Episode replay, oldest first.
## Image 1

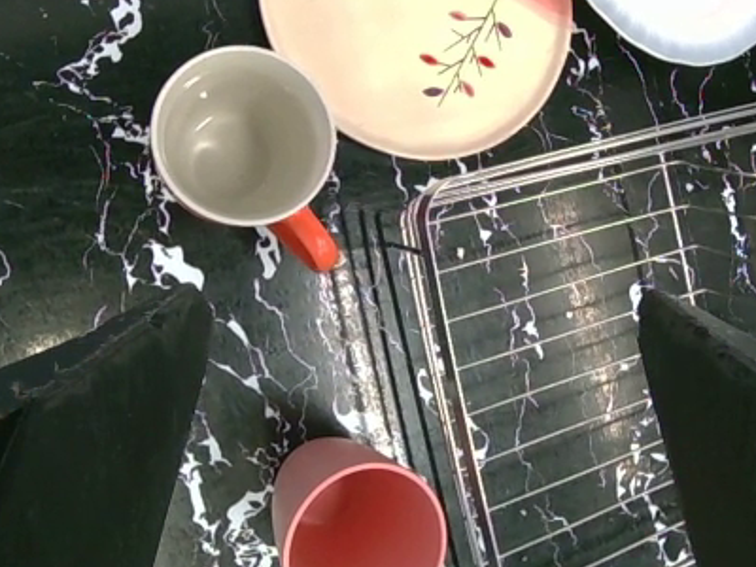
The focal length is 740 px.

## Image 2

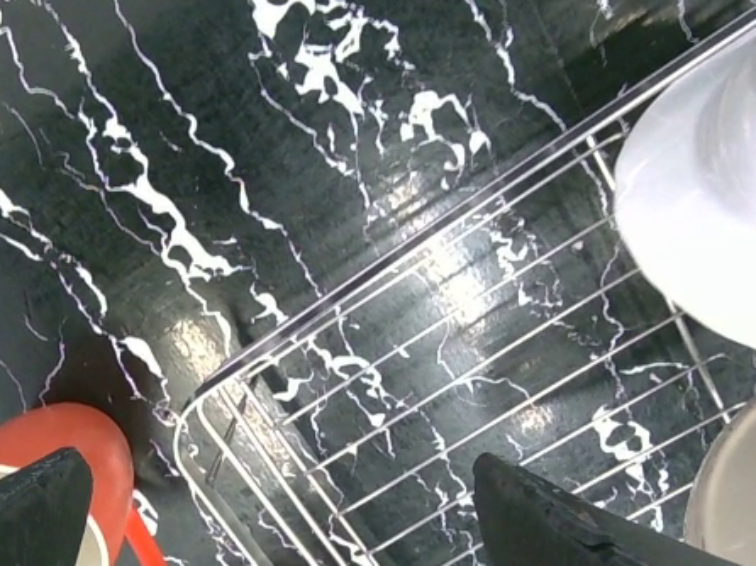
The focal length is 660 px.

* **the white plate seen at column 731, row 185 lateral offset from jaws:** right 15 centimeters
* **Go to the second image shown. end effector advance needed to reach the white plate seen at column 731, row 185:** 11 centimeters
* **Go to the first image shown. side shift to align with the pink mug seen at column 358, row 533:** left 4 centimeters
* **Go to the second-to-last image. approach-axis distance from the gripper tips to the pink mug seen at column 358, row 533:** 4 centimeters
